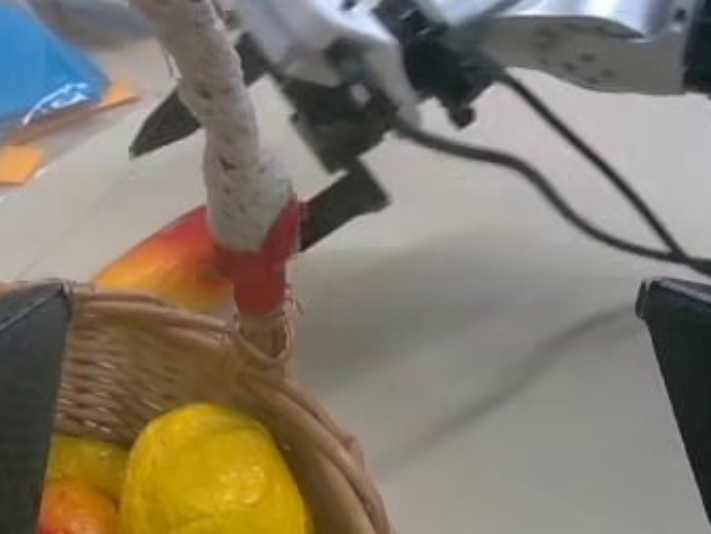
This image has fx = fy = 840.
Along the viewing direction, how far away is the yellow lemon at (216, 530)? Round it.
8 inches

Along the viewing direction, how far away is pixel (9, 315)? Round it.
3 inches

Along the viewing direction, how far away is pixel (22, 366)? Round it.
3 inches

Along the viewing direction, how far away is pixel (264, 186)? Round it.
7 inches

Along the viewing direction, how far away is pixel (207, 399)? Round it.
10 inches

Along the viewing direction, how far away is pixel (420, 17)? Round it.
13 inches

